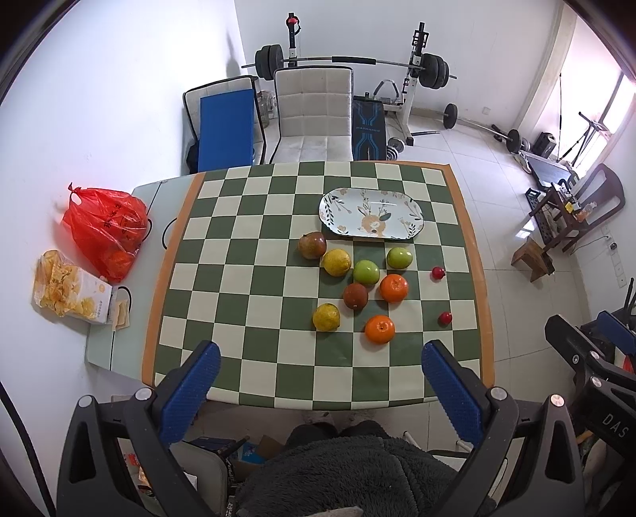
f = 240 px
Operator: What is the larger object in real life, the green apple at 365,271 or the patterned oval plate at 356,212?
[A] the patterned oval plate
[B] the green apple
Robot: A
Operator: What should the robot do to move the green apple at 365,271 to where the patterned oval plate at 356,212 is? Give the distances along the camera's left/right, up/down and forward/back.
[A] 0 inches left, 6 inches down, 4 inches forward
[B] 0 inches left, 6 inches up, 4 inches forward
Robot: B
